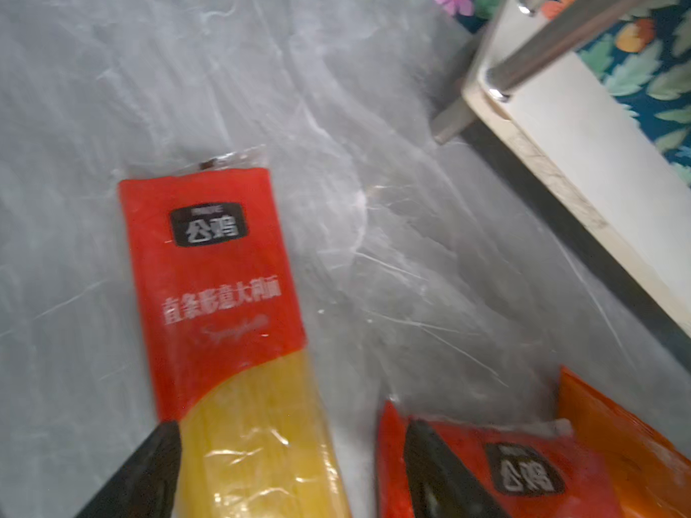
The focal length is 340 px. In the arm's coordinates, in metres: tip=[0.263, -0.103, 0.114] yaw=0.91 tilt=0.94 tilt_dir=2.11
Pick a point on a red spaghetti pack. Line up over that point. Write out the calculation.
Red spaghetti pack: pixel (545, 477)
Going straight down, the gripper lands at: (224, 418)
Error right in the picture ≈ 0.187 m
Error up in the picture ≈ -0.034 m
Picture right, in the arm's axes = (cos(yaw), sin(yaw)) = (cos(0.91), sin(0.91)) = (0.614, 0.790)
Picture up, in the arm's axes = (-sin(yaw), cos(yaw)) = (-0.790, 0.614)
Move = error right × picture right + error up × picture up = 0.187 × (0.614, 0.790) + (-0.034) × (-0.790, 0.614) = (0.142, 0.127) m
New position = tip + move = (0.263, -0.103) + (0.142, 0.127) = (0.405, 0.024) m
Length of the move = √(0.142² + 0.127²) = 0.191 m
Lined up before the move (within 0.02 m)? 0.191 ≥ 0.02, so no
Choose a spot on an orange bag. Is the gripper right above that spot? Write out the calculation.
Orange bag: pixel (685, 506)
Going straight down, the gripper lands at: (224, 418)
Error right in the picture ≈ 0.324 m
Error up in the picture ≈ -0.061 m
Picture right, in the arm's axes = (cos(yaw), sin(yaw)) = (cos(0.91), sin(0.91)) = (0.614, 0.790)
Picture up, in the arm's axes = (-sin(yaw), cos(yaw)) = (-0.790, 0.614)
Move = error right × picture right + error up × picture up = 0.324 × (0.614, 0.790) + (-0.061) × (-0.790, 0.614) = (0.247, 0.219) m
New position = tip + move = (0.263, -0.103) + (0.247, 0.219) = (0.510, 0.116) m
Length of the move = √(0.247² + 0.219²) = 0.330 m
Lined up (within 0.02 m)? 0.330 ≥ 0.02, so no
